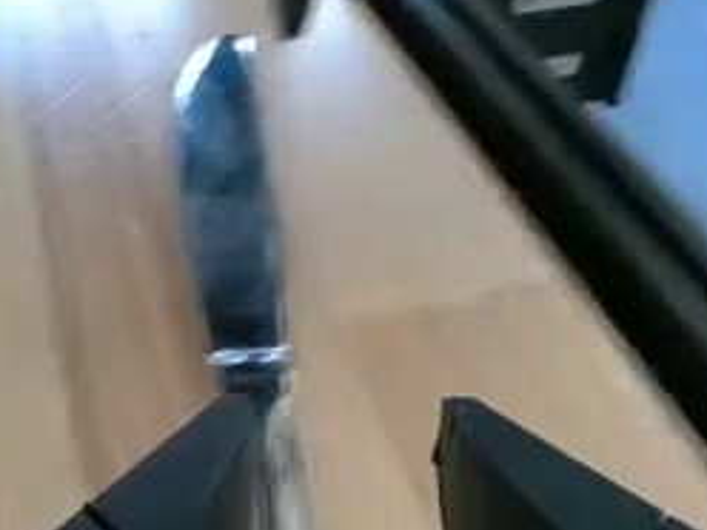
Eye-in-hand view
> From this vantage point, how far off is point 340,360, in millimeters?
158 millimeters
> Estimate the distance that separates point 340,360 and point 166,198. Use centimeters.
5.5 centimeters
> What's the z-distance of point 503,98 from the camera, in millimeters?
219 millimeters
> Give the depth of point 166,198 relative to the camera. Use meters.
0.186 meters
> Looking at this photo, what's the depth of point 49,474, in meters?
0.136 meters
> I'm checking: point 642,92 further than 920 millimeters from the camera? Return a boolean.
true
